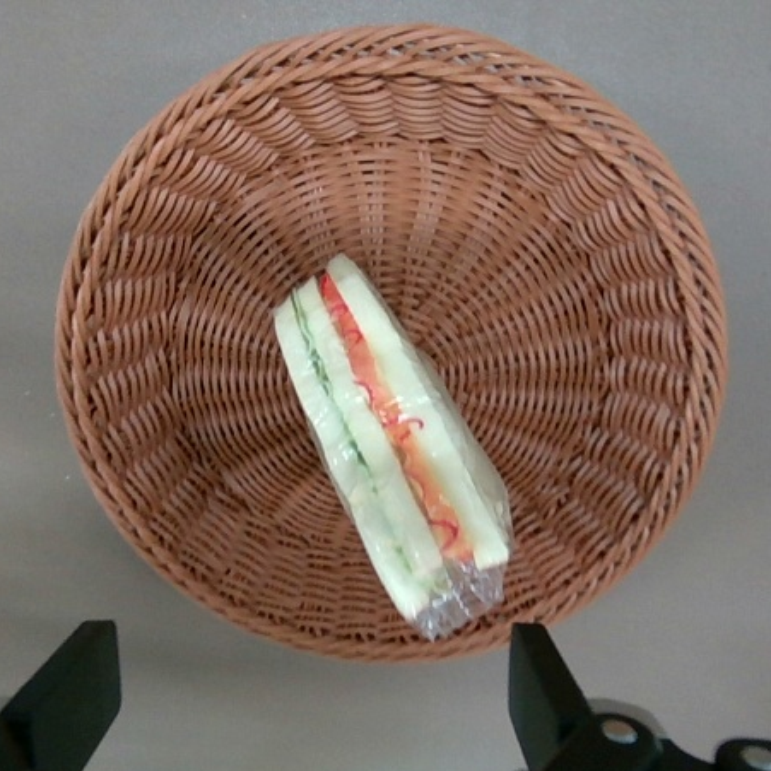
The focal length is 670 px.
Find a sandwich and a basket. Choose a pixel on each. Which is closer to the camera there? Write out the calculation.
Sandwich: at (390, 452), depth ≈ 25.8 cm
Basket: at (161, 257), depth ≈ 30.0 cm
Compare the depths: 25.8 < 30.0
Closer: sandwich
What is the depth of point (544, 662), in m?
0.125
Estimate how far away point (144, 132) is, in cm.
25.3
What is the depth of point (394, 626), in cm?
35.1
